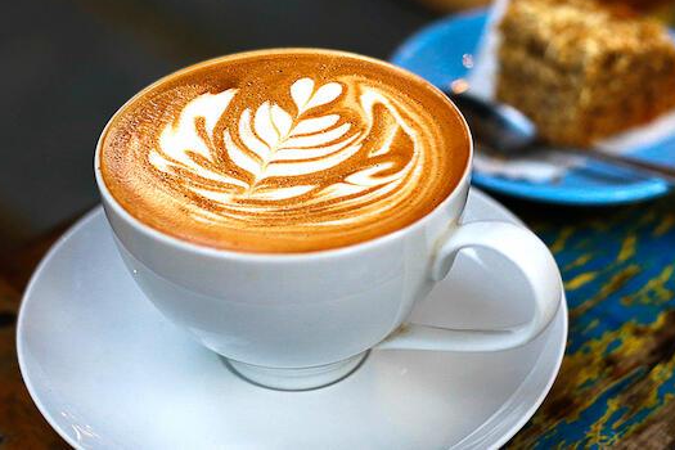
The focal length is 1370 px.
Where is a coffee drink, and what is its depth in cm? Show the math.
Location: (283, 152)
Opposite edges: (100, 160), (468, 144)
Size in pixels = sqrt((468 - 100)^2 + (160 - 144)^2) = 368 px
Physical size: about 10.2 cm
Distance from the camera = focal length * physical size / size in pixels = 1370 * 10.2 / 368 = 38.0 cm
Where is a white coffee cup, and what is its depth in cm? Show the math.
Location: (327, 293)
Opposite edges: (145, 293), (558, 289)
Size in pixels = sqrt((558 - 145)^2 + (293 - 289)^2) = 413 px
Physical size: about 10.9 cm
Distance from the camera = focal length * physical size / size in pixels = 1370 * 10.9 / 413 = 36.2 cm
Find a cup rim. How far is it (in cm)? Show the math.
Location: (277, 256)
Opposite edges: (99, 192), (472, 156)
Size in pixels = sqrt((472 - 99)^2 + (192 - 156)^2) = 375 px
Physical size: about 9.6 cm
Distance from the camera = focal length * physical size / size in pixels = 1370 * 9.6 / 375 = 35.1 cm
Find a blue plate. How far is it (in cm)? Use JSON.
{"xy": [589, 179], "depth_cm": 52.2}
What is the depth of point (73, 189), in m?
0.546
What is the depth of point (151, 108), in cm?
39.4
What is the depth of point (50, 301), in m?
0.406
